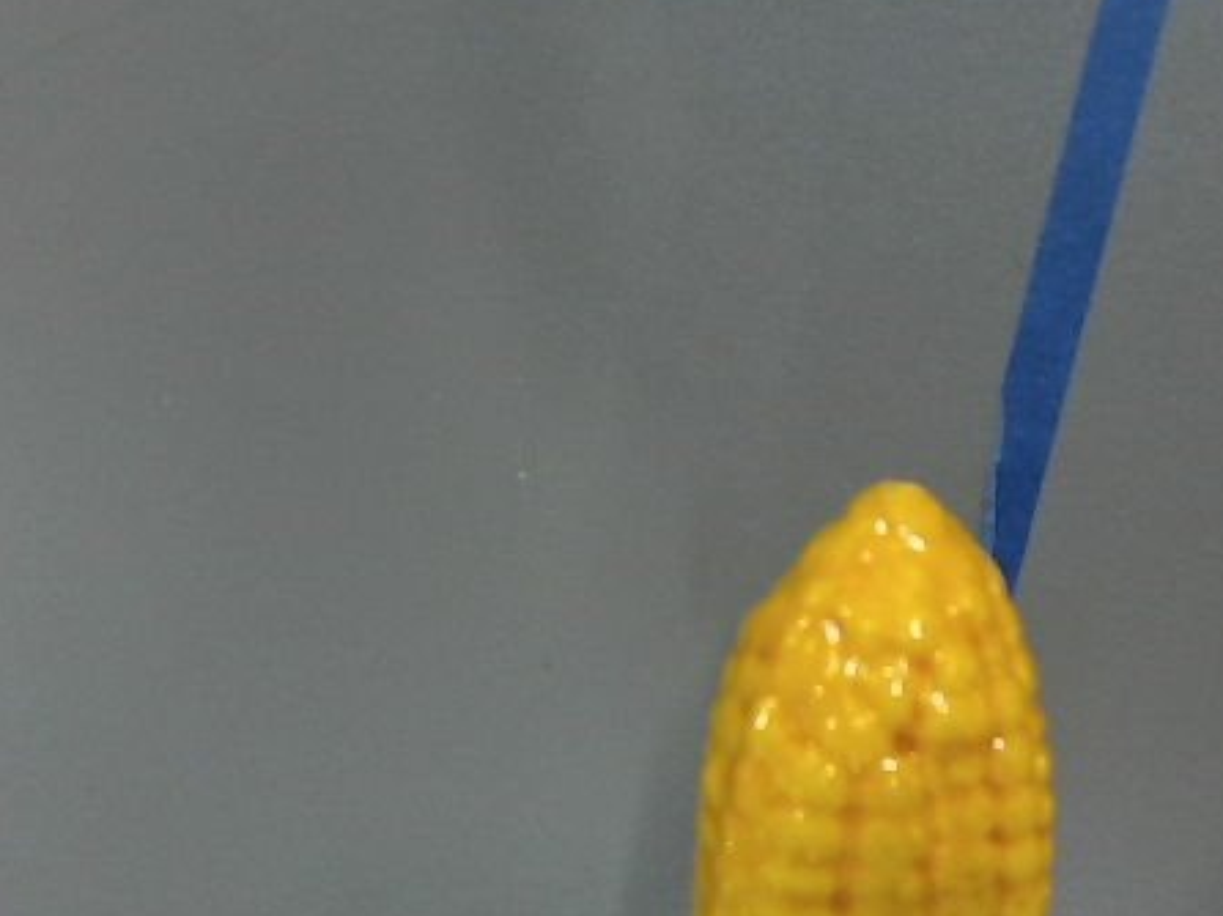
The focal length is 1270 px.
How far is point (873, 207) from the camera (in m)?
0.204
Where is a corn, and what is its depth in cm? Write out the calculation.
Position in the image: (876, 857)
Opposite edges: (703, 788), (1051, 804)
Apparent span = √((1051 − 703)² + (804 − 788)²) = 348 px
Real span ≈ 4.0 cm
Distance from the camera = focal length × real span ÷ apparent span = 1270 × 4.0 ÷ 348 = 14.6 cm
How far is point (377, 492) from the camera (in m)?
0.220
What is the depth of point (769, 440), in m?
0.210
